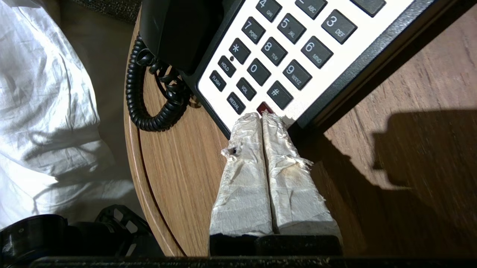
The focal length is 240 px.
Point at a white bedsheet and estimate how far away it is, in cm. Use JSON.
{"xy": [63, 179], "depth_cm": 45.6}
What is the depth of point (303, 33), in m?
0.126
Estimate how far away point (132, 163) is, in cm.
27.2
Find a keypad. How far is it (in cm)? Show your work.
Position in the image: (274, 51)
Edges: (265, 42), (282, 59)
Span in the image = sqrt((282 - 265)^2 + (59 - 42)^2) = 24 px
Real span: about 1.4 cm
Distance from the camera = focal length * real span / span in the image = 240 * 1.4 / 24 = 14.0 cm
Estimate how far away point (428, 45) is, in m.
0.130
